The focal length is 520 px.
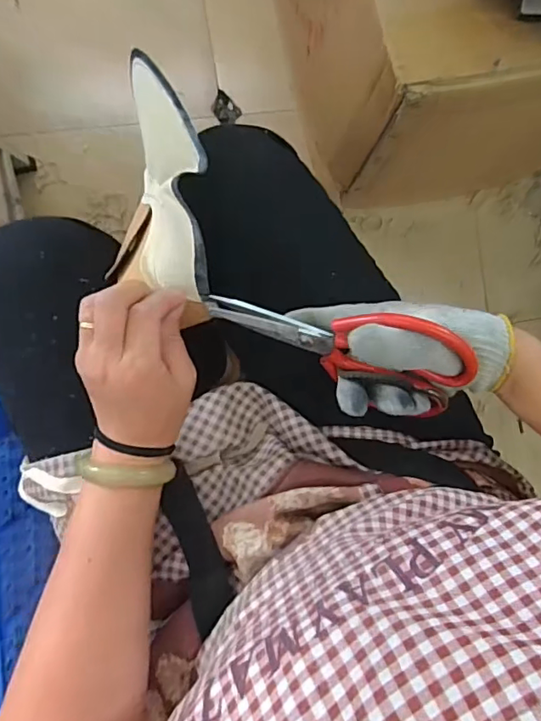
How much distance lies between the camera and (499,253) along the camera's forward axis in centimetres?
105.9

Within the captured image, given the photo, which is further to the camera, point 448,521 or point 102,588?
point 102,588

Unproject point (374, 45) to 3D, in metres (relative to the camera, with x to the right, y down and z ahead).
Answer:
(0.099, -0.293, 0.471)

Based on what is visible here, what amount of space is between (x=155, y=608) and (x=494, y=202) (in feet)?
3.248

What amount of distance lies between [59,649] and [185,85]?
99.8cm

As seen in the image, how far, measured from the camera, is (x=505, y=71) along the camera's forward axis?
17.50 inches

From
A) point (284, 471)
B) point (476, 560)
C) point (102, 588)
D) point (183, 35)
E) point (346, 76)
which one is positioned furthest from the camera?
point (183, 35)

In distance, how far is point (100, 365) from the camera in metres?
0.351

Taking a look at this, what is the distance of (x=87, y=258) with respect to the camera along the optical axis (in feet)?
1.454

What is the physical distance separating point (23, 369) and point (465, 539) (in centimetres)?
34.9

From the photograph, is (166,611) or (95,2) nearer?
(166,611)

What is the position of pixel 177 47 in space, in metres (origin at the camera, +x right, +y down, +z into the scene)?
(-0.169, -0.604, 1.041)

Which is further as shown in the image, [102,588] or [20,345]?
[20,345]

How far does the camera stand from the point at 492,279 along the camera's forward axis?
3.505ft

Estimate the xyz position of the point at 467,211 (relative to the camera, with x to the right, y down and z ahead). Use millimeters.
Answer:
(422, -317, 1050)

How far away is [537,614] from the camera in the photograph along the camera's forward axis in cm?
20.4

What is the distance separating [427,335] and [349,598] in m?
0.167

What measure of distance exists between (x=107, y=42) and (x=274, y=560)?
3.413ft

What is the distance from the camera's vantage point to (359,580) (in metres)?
0.244

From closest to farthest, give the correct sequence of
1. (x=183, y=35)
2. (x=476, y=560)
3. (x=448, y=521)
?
(x=476, y=560), (x=448, y=521), (x=183, y=35)

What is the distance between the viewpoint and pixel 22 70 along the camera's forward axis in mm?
1044

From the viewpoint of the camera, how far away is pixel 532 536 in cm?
23.1

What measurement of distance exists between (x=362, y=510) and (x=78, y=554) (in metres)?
0.191
